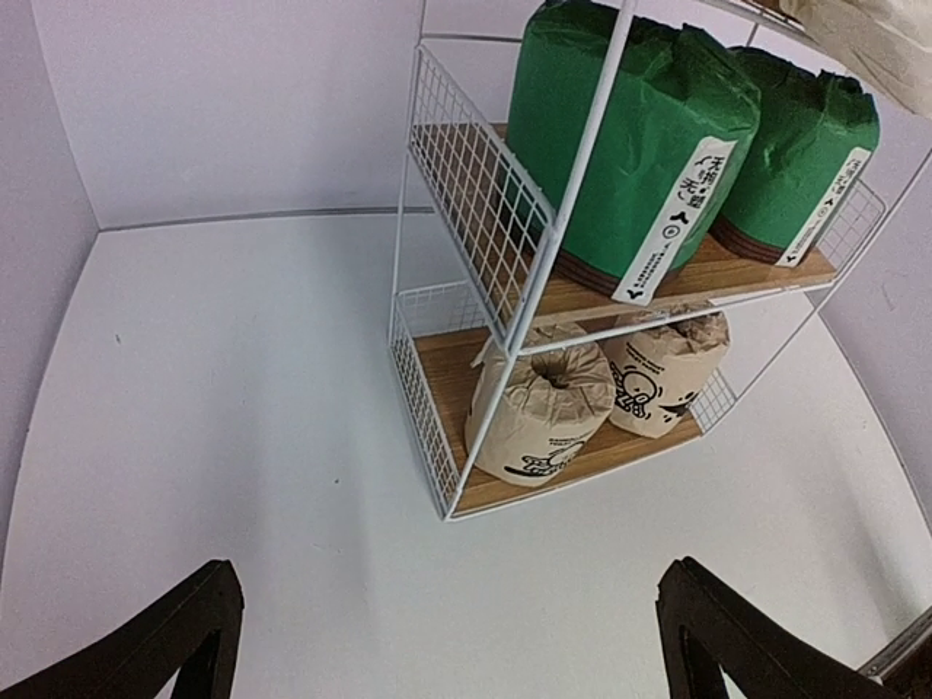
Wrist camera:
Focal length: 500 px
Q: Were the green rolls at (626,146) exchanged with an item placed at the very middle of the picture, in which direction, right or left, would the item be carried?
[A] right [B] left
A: A
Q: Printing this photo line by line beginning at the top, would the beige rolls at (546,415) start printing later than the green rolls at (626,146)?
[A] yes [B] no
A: A
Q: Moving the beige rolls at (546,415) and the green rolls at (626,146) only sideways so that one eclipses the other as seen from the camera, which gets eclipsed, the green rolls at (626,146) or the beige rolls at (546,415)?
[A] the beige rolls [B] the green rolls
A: A
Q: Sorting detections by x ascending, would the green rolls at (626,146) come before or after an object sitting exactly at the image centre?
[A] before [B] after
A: B
